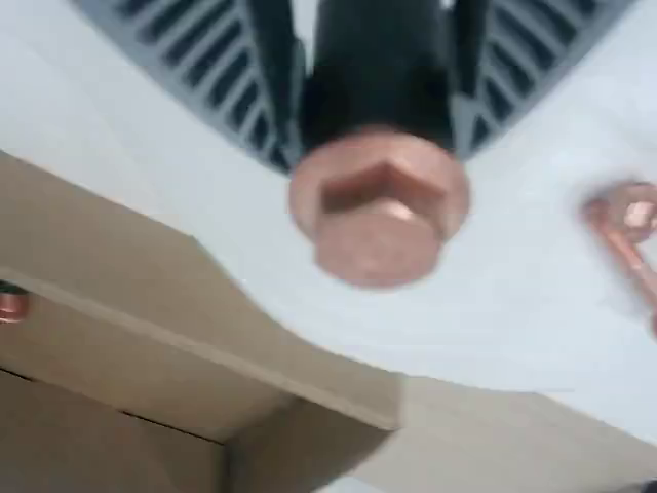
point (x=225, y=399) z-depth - 9.8 inches
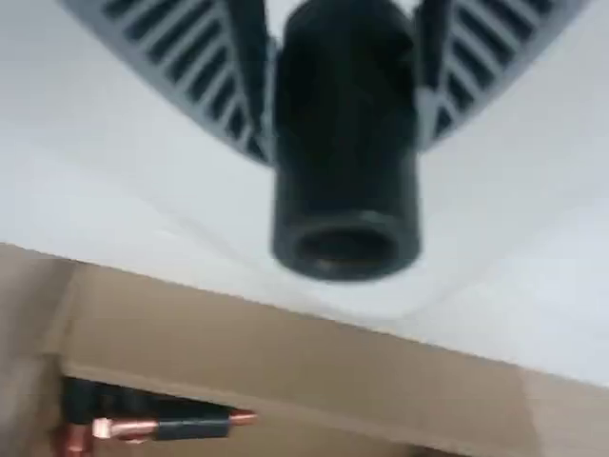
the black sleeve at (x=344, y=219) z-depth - 4.2 inches
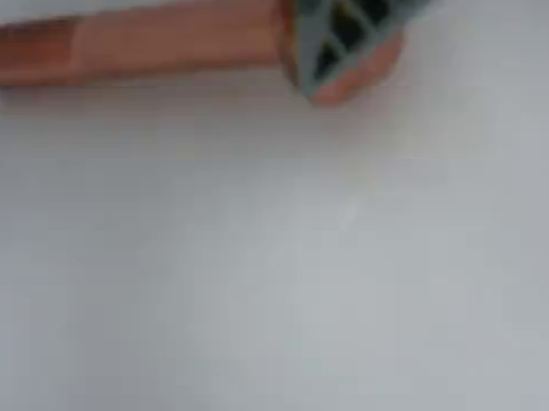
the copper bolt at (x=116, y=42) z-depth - 4.1 inches
